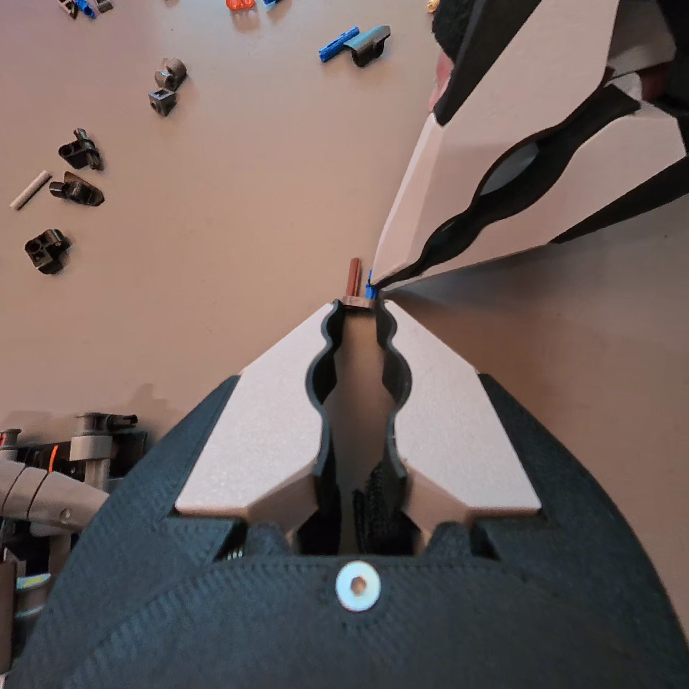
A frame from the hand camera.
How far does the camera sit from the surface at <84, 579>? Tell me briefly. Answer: Roughly 5.6 cm from the viewpoint.
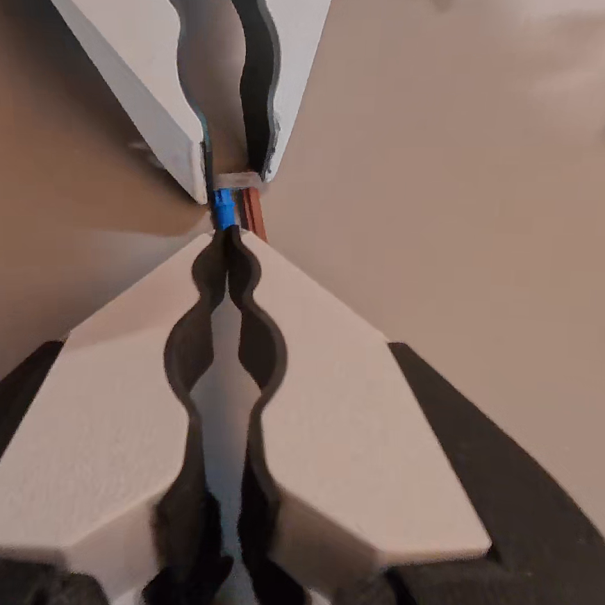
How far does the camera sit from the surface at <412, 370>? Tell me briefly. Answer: Roughly 9.3 cm from the viewpoint.
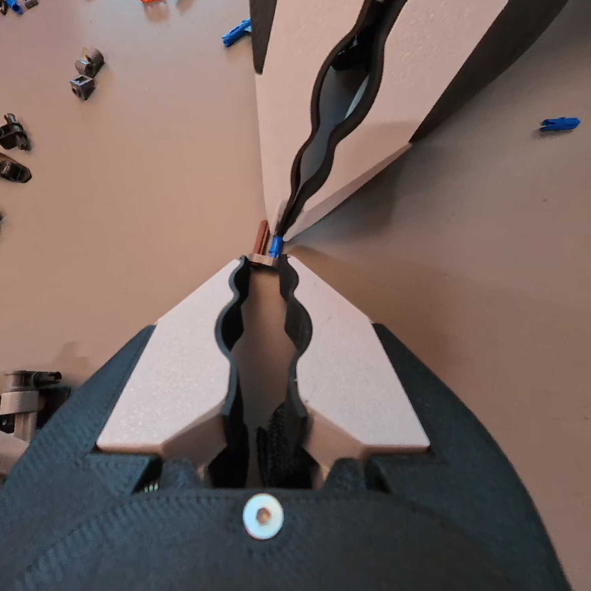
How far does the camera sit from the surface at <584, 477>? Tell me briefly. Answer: Roughly 13.8 cm from the viewpoint.
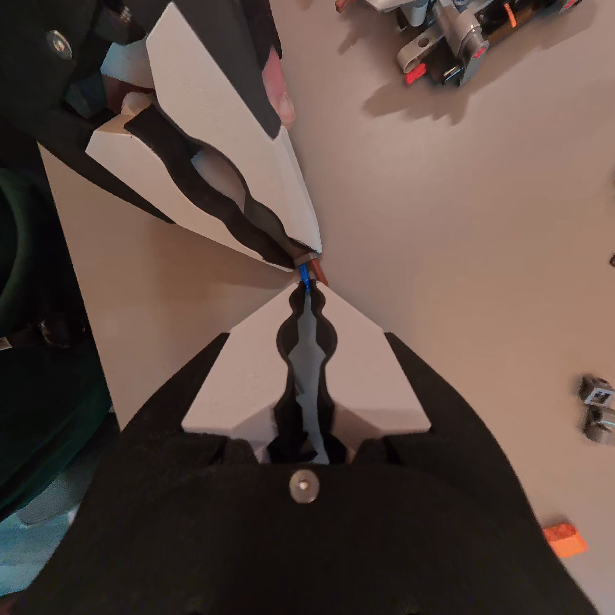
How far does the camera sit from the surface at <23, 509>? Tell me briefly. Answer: Roughly 32.2 cm from the viewpoint.
